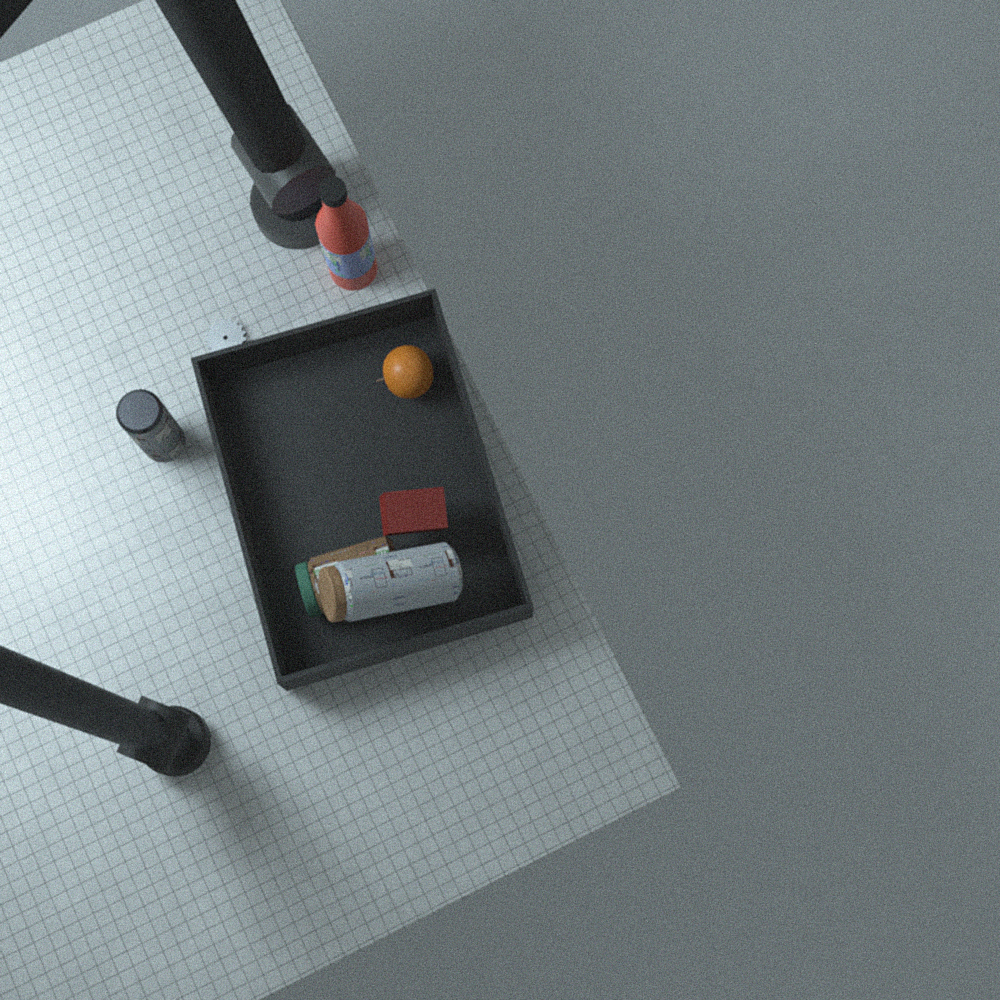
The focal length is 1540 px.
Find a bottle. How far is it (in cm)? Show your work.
Position in the image: (345, 237)
Opposite edges: (320, 240), (368, 226)
Size in pixels = sqrt((368 - 320)^2 + (240 - 226)^2) = 50 px
Real size ≈ 5.7 cm
Distance from the camera = focal length * real size / size in pixels = 1540 * 5.7 / 50 = 175.6 cm
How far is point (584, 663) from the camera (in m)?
1.80
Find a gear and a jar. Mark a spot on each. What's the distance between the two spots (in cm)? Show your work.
Gear: at (223, 333), depth ≈ 189.0 cm
Jar: at (390, 582), depth ≈ 168.6 cm
Offset in the image plane ≈ 36.7 cm
Depth offset = 189.0 - 168.6 = 20.4 cm
Total distance = sqrt(offset in the image plane^2 + depth offset^2) = sqrt(36.7^2 + 20.4^2) = 42.0 cm
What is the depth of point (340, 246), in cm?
177.4
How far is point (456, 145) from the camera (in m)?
2.79
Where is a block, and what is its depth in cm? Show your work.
Position in the image: (413, 511)
Opposite edges: (381, 514), (445, 508)
Size in pixels = sqrt((445 - 381)^2 + (514 - 508)^2) = 64 px
Real size ≈ 7.4 cm
Distance from the camera = focal length * real size / size in pixels = 1540 * 7.4 / 64 = 178.1 cm
